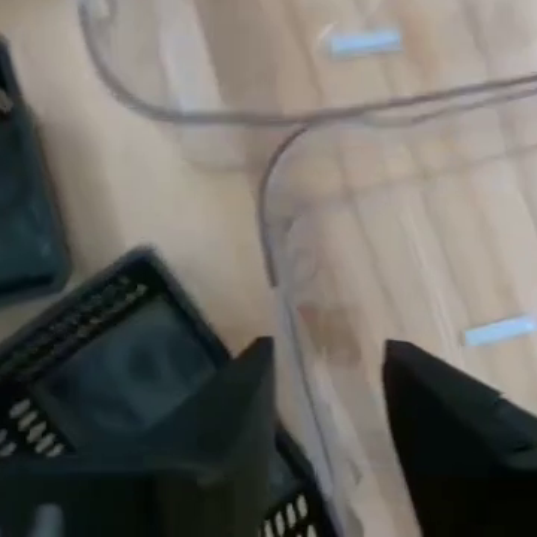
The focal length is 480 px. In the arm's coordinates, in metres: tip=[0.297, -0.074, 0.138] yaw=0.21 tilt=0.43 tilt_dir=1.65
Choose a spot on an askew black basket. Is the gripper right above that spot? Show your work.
Askew black basket: at (99, 372)
Going straight down, the gripper lands at: (291, 324)
Error right in the image ≈ -0.099 m
Error up in the image ≈ -0.024 m
Image right, in the arm's axes = (cos(yaw), sin(yaw)) = (cos(0.21), sin(0.21)) = (0.978, 0.208)
Image up, in the arm's axes = (-sin(yaw), cos(yaw)) = (-0.208, 0.978)
Move = error right × image right + error up × image up = -0.099 × (0.978, 0.208) + (-0.024) × (-0.208, 0.978) = (-0.092, -0.044) m
New position = tip + move = (0.297, -0.074) + (-0.092, -0.044) = (0.205, -0.118) m
Distance to move = √((-0.092)² + (-0.044)²) = 0.102 m
Lined up (within 0.02 m)? 0.102 ≥ 0.02, so no
